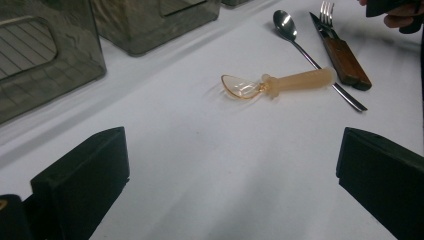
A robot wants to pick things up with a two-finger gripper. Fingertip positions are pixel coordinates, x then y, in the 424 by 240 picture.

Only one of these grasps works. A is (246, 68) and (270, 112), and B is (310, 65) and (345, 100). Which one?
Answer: B

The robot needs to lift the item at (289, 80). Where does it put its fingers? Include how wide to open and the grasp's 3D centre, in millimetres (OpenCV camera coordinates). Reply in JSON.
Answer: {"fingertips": [[287, 73], [304, 97]], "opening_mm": 36, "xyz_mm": [85, -36, 222]}

